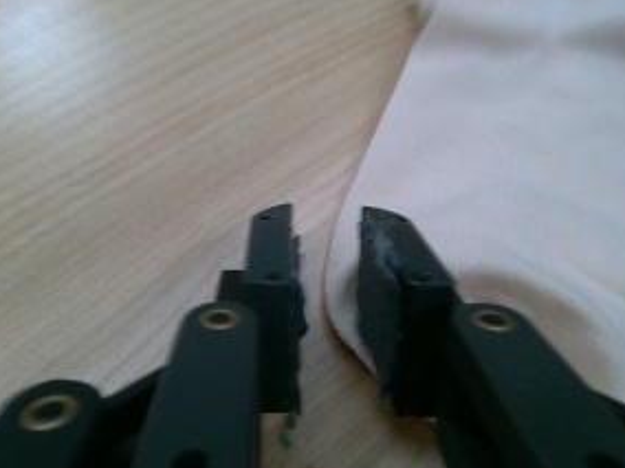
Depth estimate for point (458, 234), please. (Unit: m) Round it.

It's 0.10 m away.

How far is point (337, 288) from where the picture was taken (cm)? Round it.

Looks like 10 cm.

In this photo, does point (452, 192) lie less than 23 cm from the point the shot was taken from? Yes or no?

Yes

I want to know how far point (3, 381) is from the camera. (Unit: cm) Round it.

That's 9 cm.

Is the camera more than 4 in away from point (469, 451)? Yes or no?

No

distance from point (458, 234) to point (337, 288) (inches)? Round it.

approx 1 in

